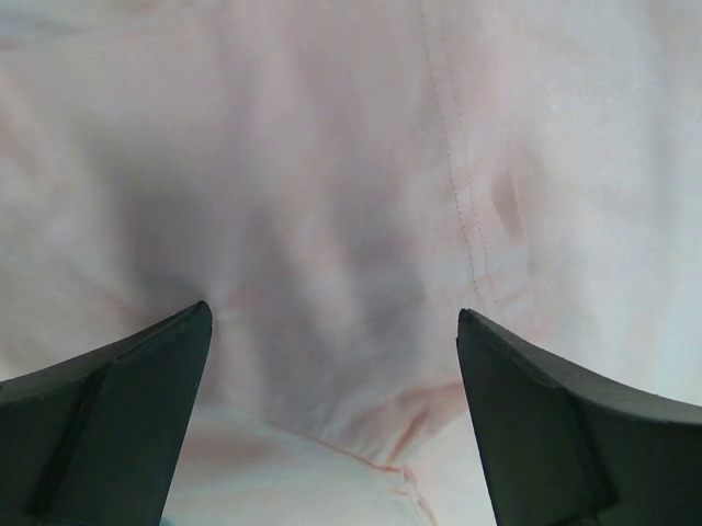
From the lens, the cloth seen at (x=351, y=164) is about 15.7 cm away.
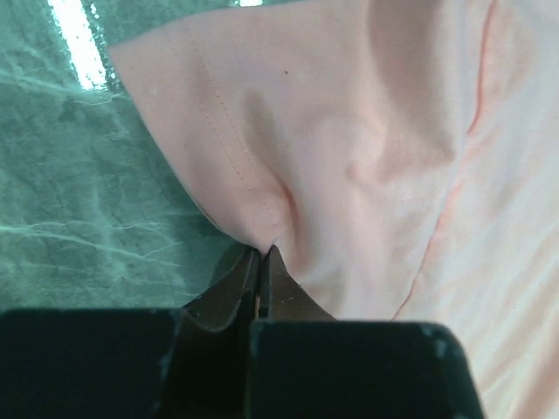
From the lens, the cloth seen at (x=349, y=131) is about 15.0 cm away.
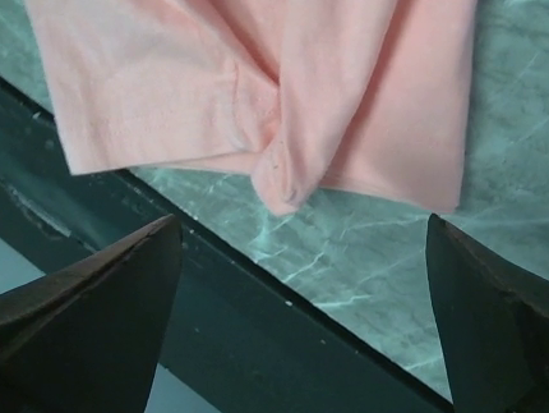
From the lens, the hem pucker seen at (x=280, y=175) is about 20.4 cm away.
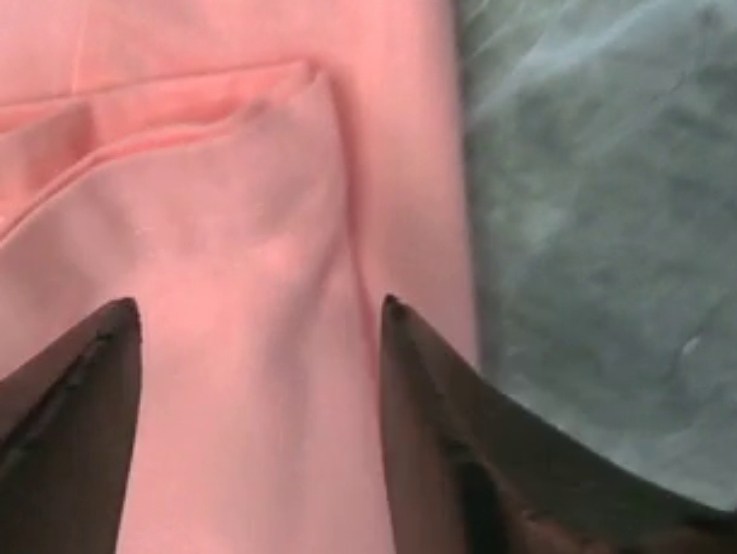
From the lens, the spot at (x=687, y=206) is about 19.1 cm away.
